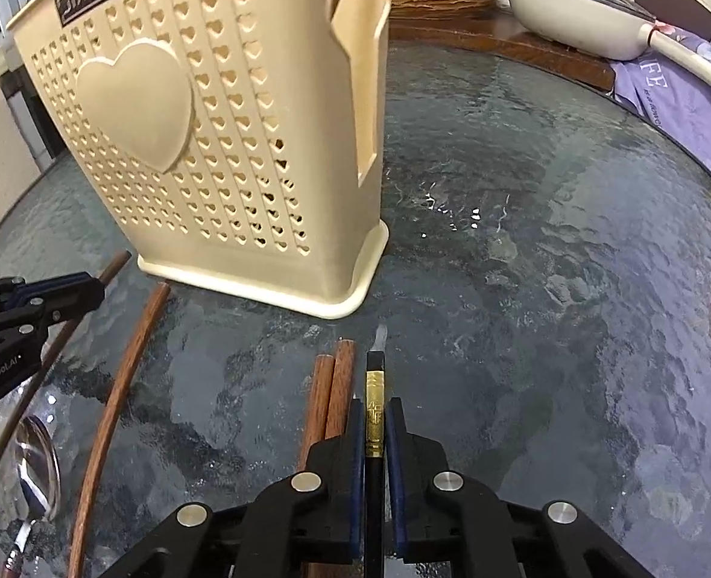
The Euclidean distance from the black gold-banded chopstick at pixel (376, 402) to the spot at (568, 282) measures 11.7 cm.
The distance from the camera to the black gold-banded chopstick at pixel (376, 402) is 11.7 cm.
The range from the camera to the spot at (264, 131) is 9.2 cm.
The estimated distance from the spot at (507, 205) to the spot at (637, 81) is 52.9 cm.
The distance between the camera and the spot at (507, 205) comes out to 20.0 cm.
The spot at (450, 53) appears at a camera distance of 40.0 cm.
